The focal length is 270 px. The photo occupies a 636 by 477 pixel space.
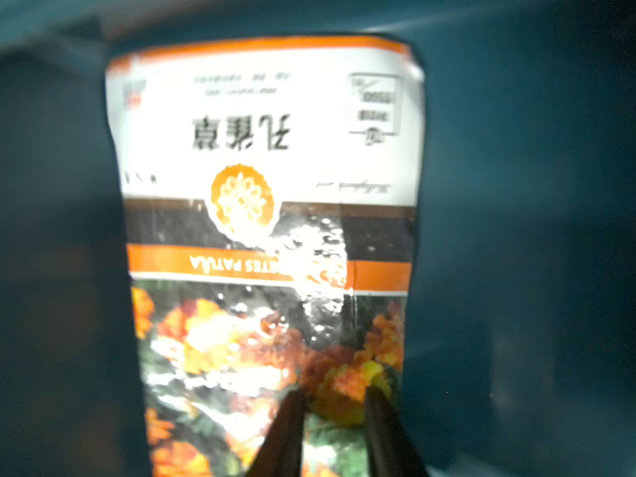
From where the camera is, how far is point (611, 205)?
0.235 feet

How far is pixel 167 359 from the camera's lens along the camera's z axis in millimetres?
97

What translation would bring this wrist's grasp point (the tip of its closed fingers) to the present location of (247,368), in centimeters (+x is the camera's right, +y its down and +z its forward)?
(-2.8, -1.2, -0.3)

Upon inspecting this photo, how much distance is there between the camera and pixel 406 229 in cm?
8.2

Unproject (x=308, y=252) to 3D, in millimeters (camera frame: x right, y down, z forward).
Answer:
(-3, 4, 83)

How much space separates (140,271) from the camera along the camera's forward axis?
0.096 meters

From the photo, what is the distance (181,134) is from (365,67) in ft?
0.195

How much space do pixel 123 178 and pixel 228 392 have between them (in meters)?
0.078

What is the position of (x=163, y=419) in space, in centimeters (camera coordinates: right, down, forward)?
(-5.9, 6.5, 10.3)

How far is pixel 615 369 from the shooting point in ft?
0.241

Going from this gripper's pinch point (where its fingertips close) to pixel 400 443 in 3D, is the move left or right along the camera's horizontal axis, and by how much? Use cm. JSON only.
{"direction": "right", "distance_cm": 1.7}

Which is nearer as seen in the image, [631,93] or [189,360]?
[631,93]

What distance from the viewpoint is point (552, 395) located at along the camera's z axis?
0.079 m

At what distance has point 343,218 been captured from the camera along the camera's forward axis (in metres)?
0.081

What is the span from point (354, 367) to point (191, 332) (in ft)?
0.187

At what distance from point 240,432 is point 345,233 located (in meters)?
0.077

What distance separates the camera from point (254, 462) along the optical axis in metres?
0.063

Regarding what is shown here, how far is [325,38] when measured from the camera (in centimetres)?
8.1

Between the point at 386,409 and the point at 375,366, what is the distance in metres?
0.012

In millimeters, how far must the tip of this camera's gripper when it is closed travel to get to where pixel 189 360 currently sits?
51

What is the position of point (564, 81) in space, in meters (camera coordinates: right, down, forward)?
(0.068, -0.040, 0.072)
